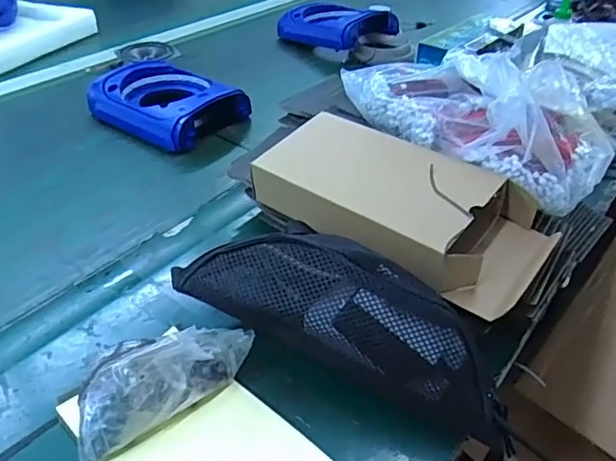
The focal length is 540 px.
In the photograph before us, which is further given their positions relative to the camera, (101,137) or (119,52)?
(119,52)

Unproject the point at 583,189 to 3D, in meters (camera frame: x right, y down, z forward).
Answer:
(0.259, -0.038, 0.505)

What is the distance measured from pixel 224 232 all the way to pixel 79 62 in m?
0.537

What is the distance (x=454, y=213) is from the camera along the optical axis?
1.577 ft

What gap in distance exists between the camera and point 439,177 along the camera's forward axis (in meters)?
0.517

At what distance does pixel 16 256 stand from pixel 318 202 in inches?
14.79

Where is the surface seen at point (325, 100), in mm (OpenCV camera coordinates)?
(23, -165, 684)

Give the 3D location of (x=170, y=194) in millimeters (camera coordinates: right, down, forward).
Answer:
(-180, -47, 705)

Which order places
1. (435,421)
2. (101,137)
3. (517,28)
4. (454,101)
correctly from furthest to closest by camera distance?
(517,28)
(101,137)
(454,101)
(435,421)

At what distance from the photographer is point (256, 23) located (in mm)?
1107

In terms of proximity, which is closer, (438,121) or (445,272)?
(445,272)

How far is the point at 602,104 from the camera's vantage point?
63.9 cm

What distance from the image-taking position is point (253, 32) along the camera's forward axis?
110.1 cm

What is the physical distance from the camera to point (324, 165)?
0.554 meters

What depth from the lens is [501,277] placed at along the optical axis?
0.490 metres

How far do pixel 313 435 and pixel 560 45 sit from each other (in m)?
0.637

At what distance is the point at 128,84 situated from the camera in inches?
33.04

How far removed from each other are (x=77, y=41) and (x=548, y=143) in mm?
905

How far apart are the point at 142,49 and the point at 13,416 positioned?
2.260 feet

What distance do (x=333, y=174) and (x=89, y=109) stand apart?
50.2 centimetres

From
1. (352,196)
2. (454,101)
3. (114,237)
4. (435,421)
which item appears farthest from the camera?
(114,237)

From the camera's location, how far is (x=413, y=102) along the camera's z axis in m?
0.574

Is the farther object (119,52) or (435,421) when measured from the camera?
(119,52)
